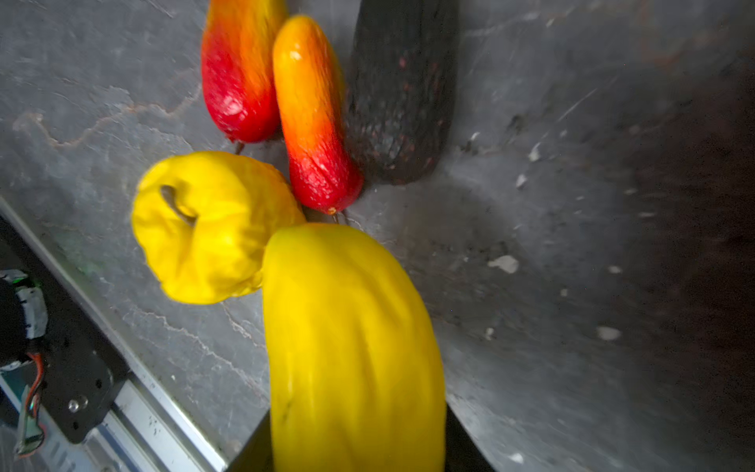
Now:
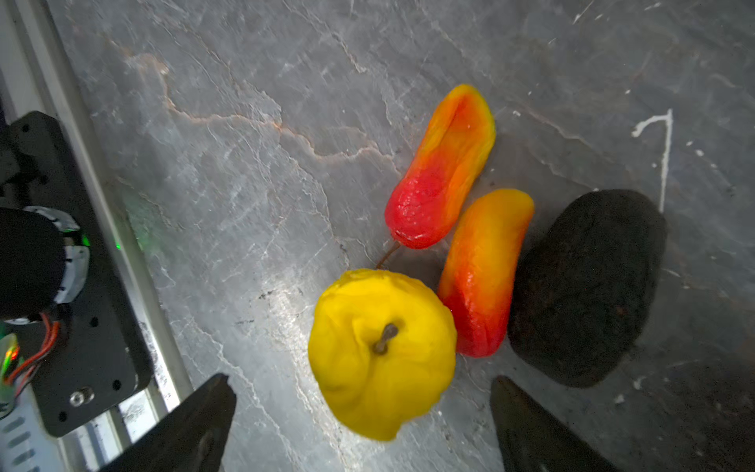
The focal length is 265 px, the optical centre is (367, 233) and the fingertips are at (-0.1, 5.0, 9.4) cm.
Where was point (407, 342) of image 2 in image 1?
[199, 197]
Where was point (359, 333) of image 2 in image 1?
[164, 214]
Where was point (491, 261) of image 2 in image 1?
[295, 99]
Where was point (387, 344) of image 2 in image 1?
[185, 209]
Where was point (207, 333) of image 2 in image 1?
[150, 312]
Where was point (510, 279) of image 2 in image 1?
[323, 108]
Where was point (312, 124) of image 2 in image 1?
[155, 88]
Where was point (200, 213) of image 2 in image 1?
[108, 217]
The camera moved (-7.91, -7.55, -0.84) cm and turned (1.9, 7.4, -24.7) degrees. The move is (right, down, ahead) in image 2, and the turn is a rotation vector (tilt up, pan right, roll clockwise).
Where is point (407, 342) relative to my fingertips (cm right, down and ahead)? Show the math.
Same point in image 1: (199, 197)
Lens distortion: small
Without the rotation = (199, 197) rotated by (-1.9, -7.4, 24.7) degrees = (182, 123)
Shift in x = 182 - 407 = -225 px
Pixels from centre = 182 - 367 = -185 px
Depth = (focal length × move right - pixels from centre × move ahead) / shift = (265 × (-7.91) - (-185) × (-0.84)) / (-225) = (-2096.15 - 155.4) / (-225) = -2251.55 / (-225) = 10.0 cm
Right of the camera ≈ 1.5 cm
Down from the camera ≈ 3.8 cm
Offset = (right, down, depth) - fingertips = (1.5, 3.8, 10.0) - (-0.1, 5.0, 9.4) = (1.6, -1.2, 0.6) cm
If I closed now, would that point be between the fingertips? maybe
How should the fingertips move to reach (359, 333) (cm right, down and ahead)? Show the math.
Same point in image 1: (164, 214)
Lens distortion: small
Without the rotation = (164, 214) rotated by (-1.9, -7.4, 24.7) degrees = (135, 121)
Shift in x = 135 - 359 = -224 px
Pixels from centre = 135 - 367 = -232 px
Depth = (focal length × move right - pixels from centre × move ahead) / shift = (265 × (-7.91) - (-232) × (-0.84)) / (-224) = (-2096.15 - 194.88) / (-224) = -2291.03 / (-224) = 10.2 cm
Right of the camera ≈ -0.3 cm
Down from the camera ≈ 3.6 cm
Offset = (right, down, depth) - fingertips = (-0.3, 3.6, 10.2) - (-0.1, 5.0, 9.4) = (-0.2, -1.4, 0.8) cm
If I closed now, would that point be between the fingertips? maybe
